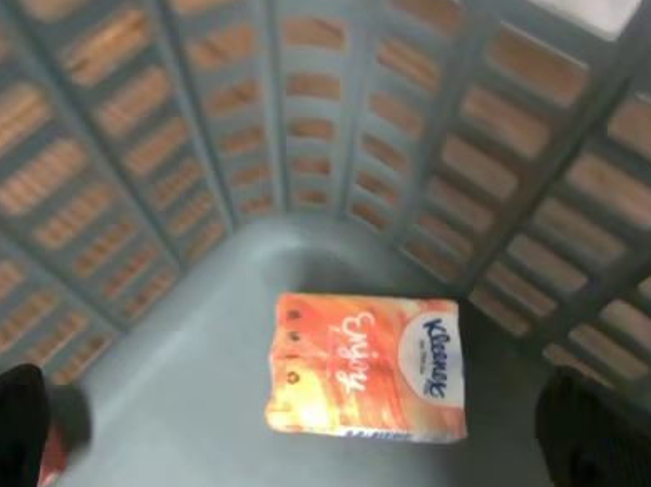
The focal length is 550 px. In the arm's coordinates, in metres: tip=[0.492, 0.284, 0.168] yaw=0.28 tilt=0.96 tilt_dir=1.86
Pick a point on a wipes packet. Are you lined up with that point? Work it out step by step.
Wipes packet: pixel (365, 348)
Going straight down, the gripper lands at: (294, 457)
Offset right in the picture ~ 0.028 m
Offset up in the picture ~ 0.037 m
Picture right, in the arm's axes = (cos(yaw), sin(yaw)) = (cos(0.28), sin(0.28)) = (0.961, 0.276)
Picture up, in the arm's axes = (-sin(yaw), cos(yaw)) = (-0.276, 0.961)
Move = offset right * picture right + offset up * picture up = 0.028 * (0.961, 0.276) + 0.037 * (-0.276, 0.961) = (0.017, 0.043) m
Target = tip + move = (0.492, 0.284) + (0.017, 0.043) = (0.509, 0.327) m
Distance to move = sqrt(0.017**2 + 0.043**2) = 0.046 m
Lined up (within 0.02 m)? 0.046 >= 0.02, so no
